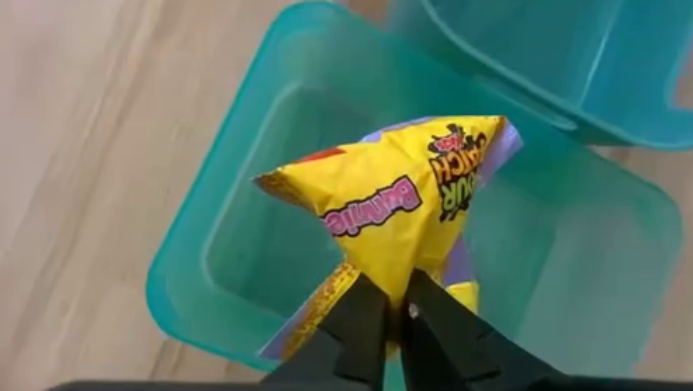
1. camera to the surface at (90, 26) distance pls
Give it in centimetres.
20.7 cm
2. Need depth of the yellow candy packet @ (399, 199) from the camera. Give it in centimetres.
9.6 cm
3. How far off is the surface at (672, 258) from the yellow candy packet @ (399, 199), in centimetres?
24.3 cm
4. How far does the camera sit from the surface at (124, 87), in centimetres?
20.9 cm
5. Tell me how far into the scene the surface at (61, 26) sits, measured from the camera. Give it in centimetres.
20.5 cm
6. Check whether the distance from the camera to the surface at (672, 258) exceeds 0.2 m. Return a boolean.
true
